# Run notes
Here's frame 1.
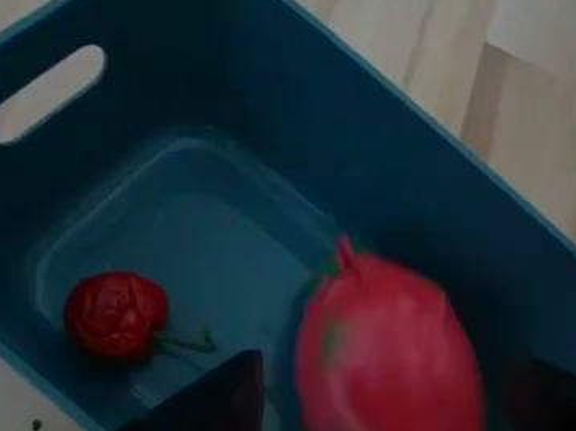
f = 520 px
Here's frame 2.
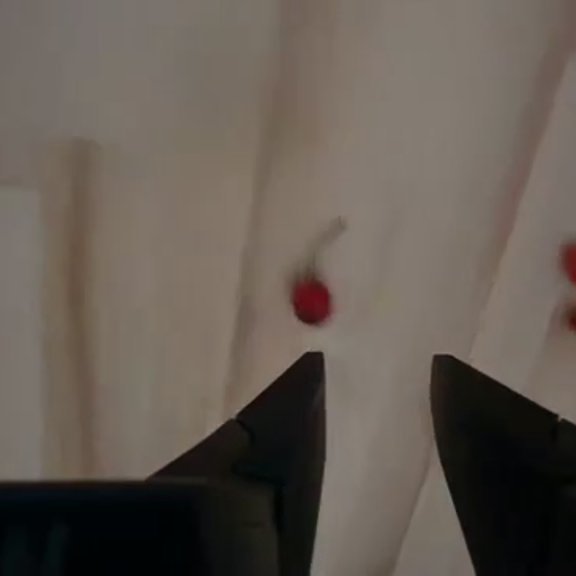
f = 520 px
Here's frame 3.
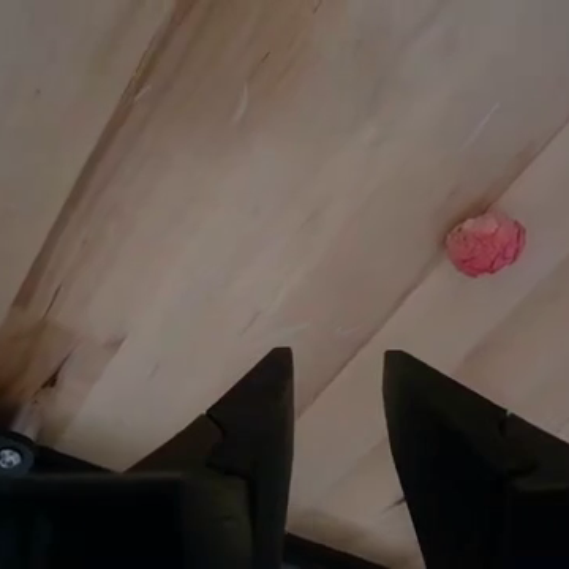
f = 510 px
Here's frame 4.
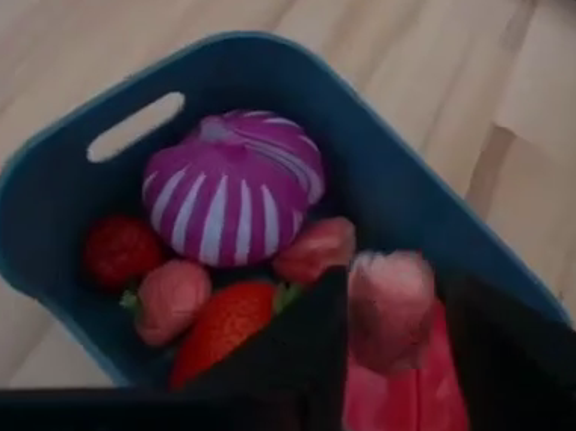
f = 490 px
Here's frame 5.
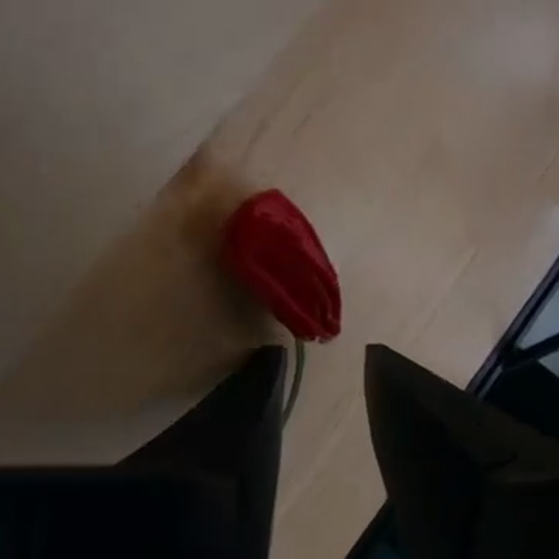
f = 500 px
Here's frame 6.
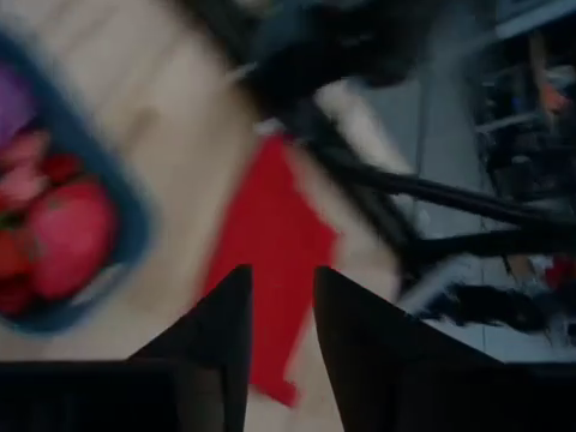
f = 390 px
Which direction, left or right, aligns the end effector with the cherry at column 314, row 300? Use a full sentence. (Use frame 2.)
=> Relative to the gripper, the cherry at column 314, row 300 is on the left.
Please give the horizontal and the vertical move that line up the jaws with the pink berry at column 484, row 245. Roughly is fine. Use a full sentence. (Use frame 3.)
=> For a straight-on approach to the pink berry at column 484, row 245, shift the end effector 6 centimeters to the right and 0 centimeters up.
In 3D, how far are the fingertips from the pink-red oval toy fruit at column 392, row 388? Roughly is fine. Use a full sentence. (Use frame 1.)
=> The Euclidean distance from the gripper fingertips to the pink-red oval toy fruit at column 392, row 388 is 2 centimeters.
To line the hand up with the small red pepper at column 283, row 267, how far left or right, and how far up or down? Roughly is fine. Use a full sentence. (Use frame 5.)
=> The sideways and vertical offset from the gripper's axis to the small red pepper at column 283, row 267 is 1 centimeter to the left and 3 centimeters up.
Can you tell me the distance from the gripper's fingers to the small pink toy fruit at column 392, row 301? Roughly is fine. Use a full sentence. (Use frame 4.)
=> The small pink toy fruit at column 392, row 301 lies roughly 1 centimeter from the fingertips.
